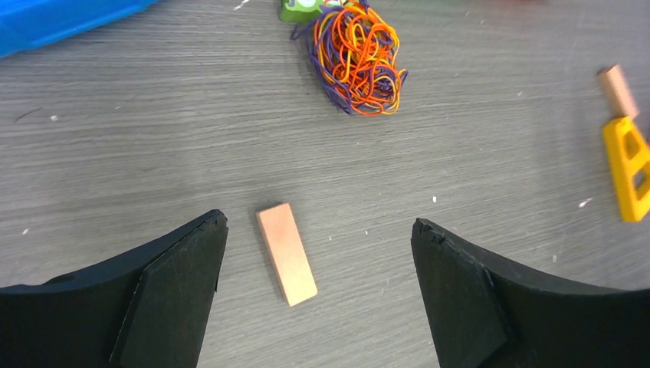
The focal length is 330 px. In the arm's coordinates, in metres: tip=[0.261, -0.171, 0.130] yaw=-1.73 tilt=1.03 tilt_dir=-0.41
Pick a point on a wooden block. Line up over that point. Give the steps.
Wooden block: at (276, 220)
Going straight down, the gripper lands at: (266, 224)
Error right in the image ≈ 0.007 m
Error up in the image ≈ 0.003 m
Image right, in the arm's axes = (cos(yaw), sin(yaw)) = (cos(-1.73), sin(-1.73)) = (-0.159, -0.987)
Image up, in the arm's axes = (-sin(yaw), cos(yaw)) = (0.987, -0.159)
Move = error right × image right + error up × image up = 0.007 × (-0.159, -0.987) + 0.003 × (0.987, -0.159) = (0.002, -0.007) m
Goal = tip + move = (0.261, -0.171) + (0.002, -0.007) = (0.263, -0.178) m
Distance to move = √(0.002² + (-0.007)²) = 0.007 m
Lined up to begin with (within 0.02 m)? 0.007 < 0.02, so yes
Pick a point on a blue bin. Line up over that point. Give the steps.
Blue bin: at (39, 22)
Going straight down, the gripper lands at: (266, 224)
Error right in the image ≈ -0.134 m
Error up in the image ≈ 0.109 m
Image right, in the arm's axes = (cos(yaw), sin(yaw)) = (cos(-1.73), sin(-1.73)) = (-0.159, -0.987)
Image up, in the arm's axes = (-sin(yaw), cos(yaw)) = (0.987, -0.159)
Move = error right × image right + error up × image up = -0.134 × (-0.159, -0.987) + 0.109 × (0.987, -0.159) = (0.129, 0.115) m
Goal = tip + move = (0.261, -0.171) + (0.129, 0.115) = (0.390, -0.056) m
Distance to move = √(0.129² + 0.115²) = 0.173 m
Lined up to begin with (within 0.02 m)? 0.173 ≥ 0.02, so no
